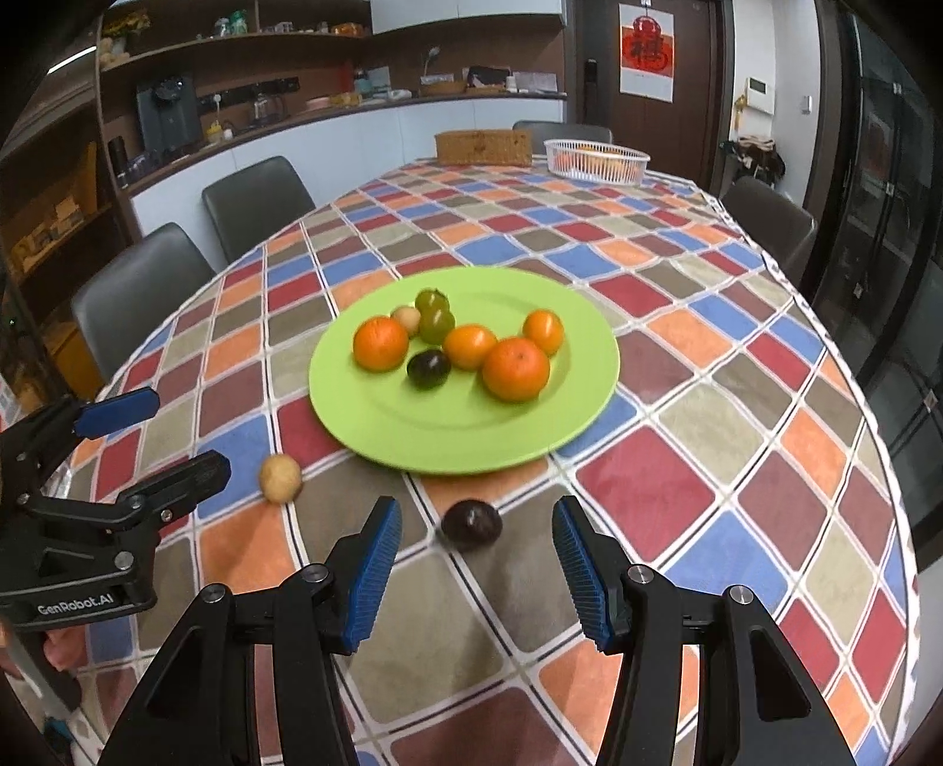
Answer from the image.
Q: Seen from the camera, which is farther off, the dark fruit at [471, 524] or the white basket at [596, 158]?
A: Looks like the white basket.
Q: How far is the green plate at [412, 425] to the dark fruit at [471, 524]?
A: It comes to 7.8 cm.
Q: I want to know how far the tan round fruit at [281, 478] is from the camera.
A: It's roughly 17.9 cm from the lens.
